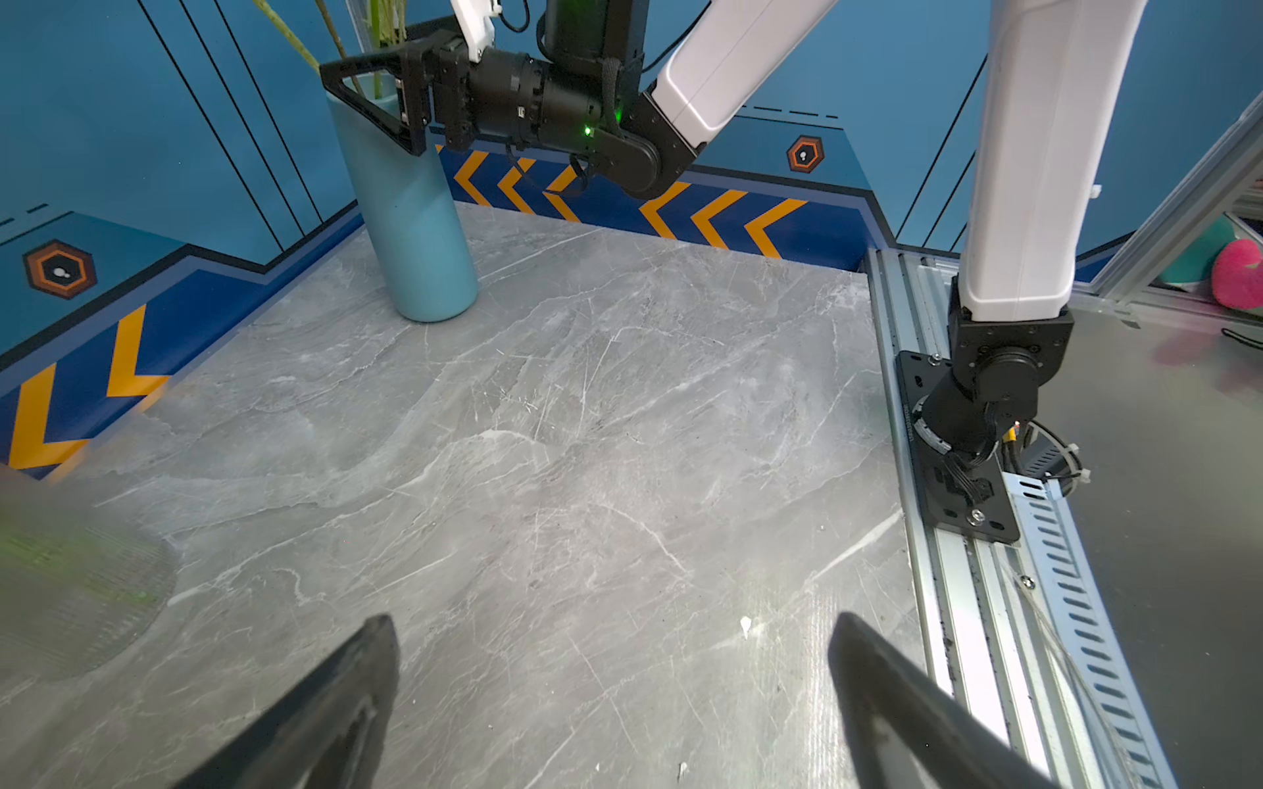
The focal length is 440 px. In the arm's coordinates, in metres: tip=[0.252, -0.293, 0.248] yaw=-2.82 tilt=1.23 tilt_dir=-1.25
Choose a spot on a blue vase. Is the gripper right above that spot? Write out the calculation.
Blue vase: pixel (409, 225)
Where the gripper would land: (610, 768)
Offset right in the image ~ -0.198 m
Offset up in the image ~ 0.383 m
Image right, in the arm's axes = (cos(yaw), sin(yaw)) = (cos(-2.82), sin(-2.82)) = (-0.949, -0.316)
Image up, in the arm's axes = (-sin(yaw), cos(yaw)) = (0.316, -0.949)
Move = offset right * image right + offset up * image up = -0.198 * (-0.949, -0.316) + 0.383 * (0.316, -0.949) = (0.309, -0.301) m
Goal = tip + move = (0.252, -0.293) + (0.309, -0.301) = (0.561, -0.594) m
Length of the move = sqrt(0.309**2 + (-0.301)**2) = 0.431 m
Lined up (within 0.02 m)? 0.431 >= 0.02, so no
